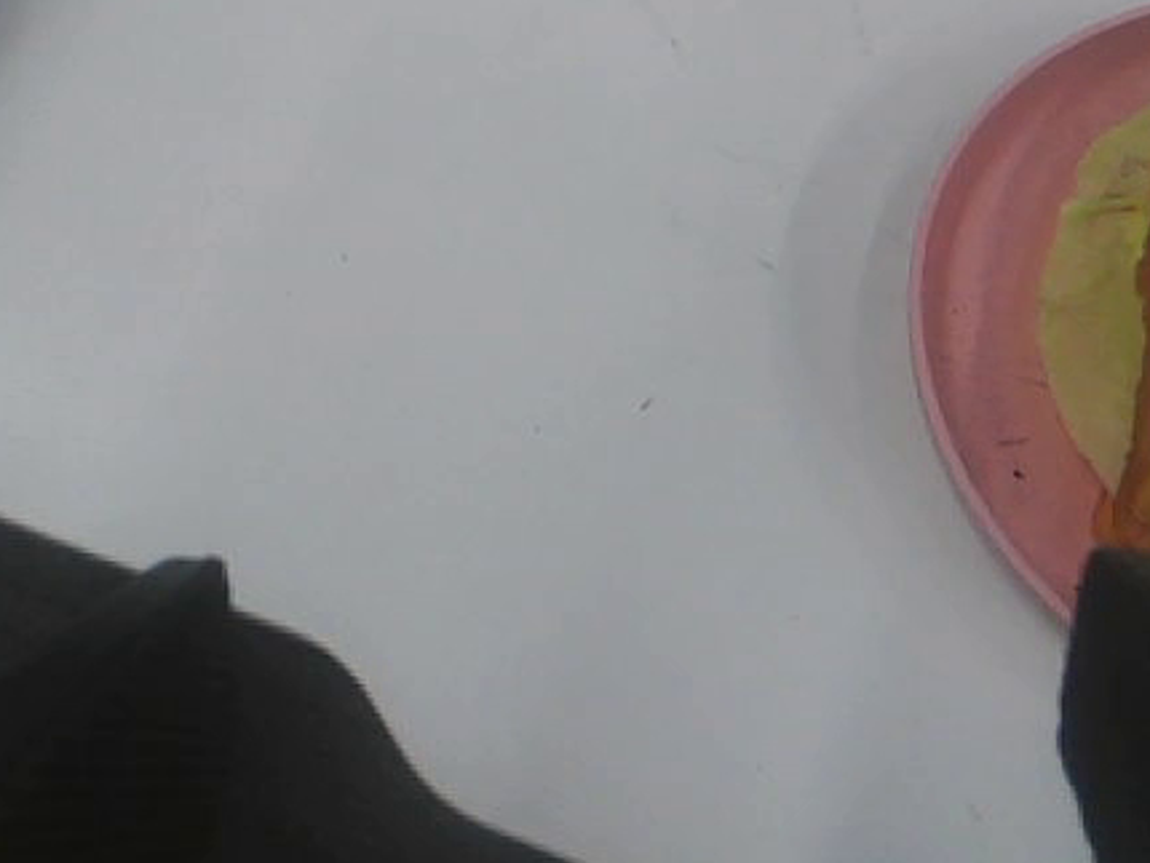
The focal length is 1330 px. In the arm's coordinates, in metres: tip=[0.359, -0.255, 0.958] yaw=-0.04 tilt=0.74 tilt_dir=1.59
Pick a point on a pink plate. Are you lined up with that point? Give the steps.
Pink plate: at (1028, 487)
Where the gripper would land if lowered straight down: (677, 761)
Offset right in the picture ~ 0.092 m
Offset up in the picture ~ 0.067 m
Picture right, in the arm's axes = (cos(yaw), sin(yaw)) = (cos(-0.04), sin(-0.04)) = (0.999, -0.040)
Picture up, in the arm's axes = (-sin(yaw), cos(yaw)) = (0.040, 0.999)
Move = offset right * picture right + offset up * picture up = 0.092 * (0.999, -0.040) + 0.067 * (0.040, 0.999) = (0.095, 0.063) m
New position = tip + move = (0.359, -0.255) + (0.095, 0.063) = (0.454, -0.192) m
Length of the move = sqrt(0.095**2 + 0.063**2) = 0.114 m
Lined up (within 0.02 m)? 0.114 >= 0.02, so no
